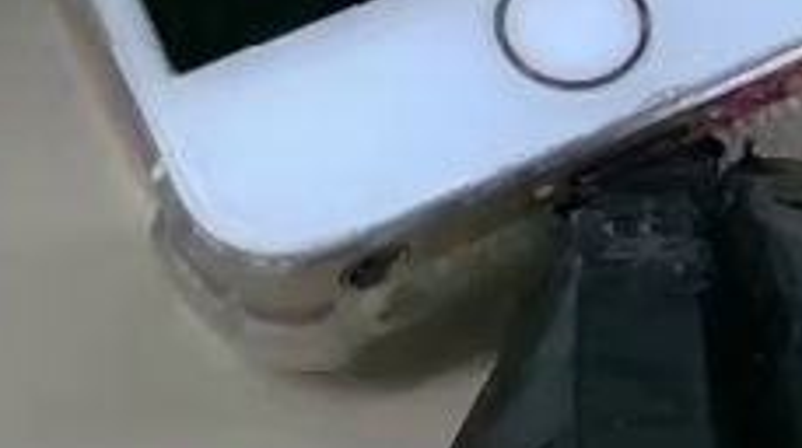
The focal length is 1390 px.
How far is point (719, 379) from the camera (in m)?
0.071
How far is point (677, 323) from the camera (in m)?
0.074
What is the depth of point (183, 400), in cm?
9.8
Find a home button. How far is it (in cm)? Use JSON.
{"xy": [569, 15], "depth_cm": 9.6}
